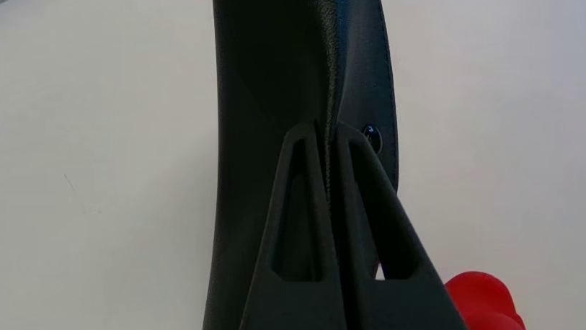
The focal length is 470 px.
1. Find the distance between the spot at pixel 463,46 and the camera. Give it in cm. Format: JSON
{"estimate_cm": 31.7}
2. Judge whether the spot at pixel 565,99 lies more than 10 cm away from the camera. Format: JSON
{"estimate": true}
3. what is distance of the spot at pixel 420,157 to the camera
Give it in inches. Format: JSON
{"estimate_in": 10.3}
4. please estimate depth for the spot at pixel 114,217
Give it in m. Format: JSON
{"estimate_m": 0.222}
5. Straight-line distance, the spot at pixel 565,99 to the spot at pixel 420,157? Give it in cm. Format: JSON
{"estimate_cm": 12.0}
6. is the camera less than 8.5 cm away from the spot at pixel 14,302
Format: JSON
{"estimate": false}
